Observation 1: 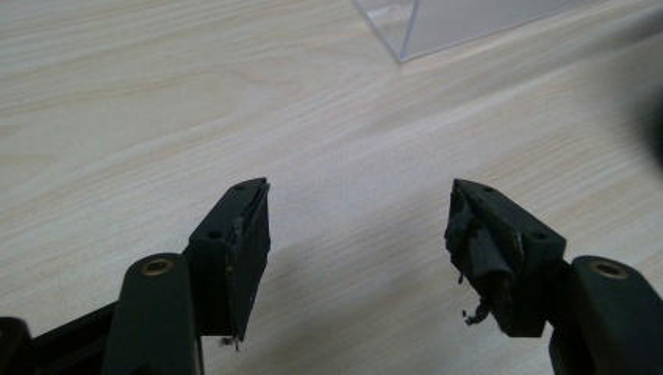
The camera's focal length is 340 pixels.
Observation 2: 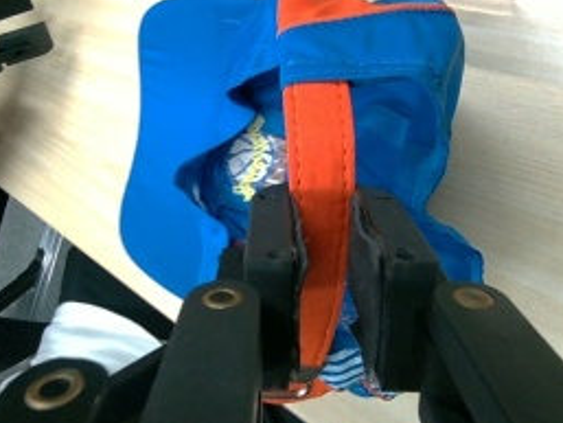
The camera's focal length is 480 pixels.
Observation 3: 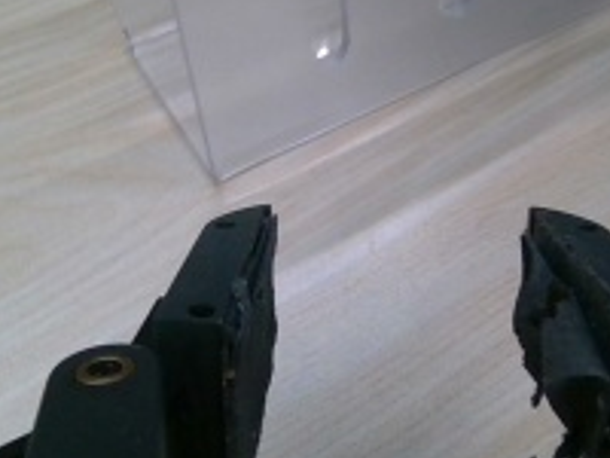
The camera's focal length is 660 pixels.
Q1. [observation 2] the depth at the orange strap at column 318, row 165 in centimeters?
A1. That's 11.4 cm.

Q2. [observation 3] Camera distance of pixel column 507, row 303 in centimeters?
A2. The camera is 15.9 cm from pixel column 507, row 303.

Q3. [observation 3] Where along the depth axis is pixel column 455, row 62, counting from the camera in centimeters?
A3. Roughly 19.5 cm from the viewpoint.

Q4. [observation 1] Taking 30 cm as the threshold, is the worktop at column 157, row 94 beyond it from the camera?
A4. no

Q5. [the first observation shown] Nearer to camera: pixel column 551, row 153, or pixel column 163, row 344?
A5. pixel column 163, row 344

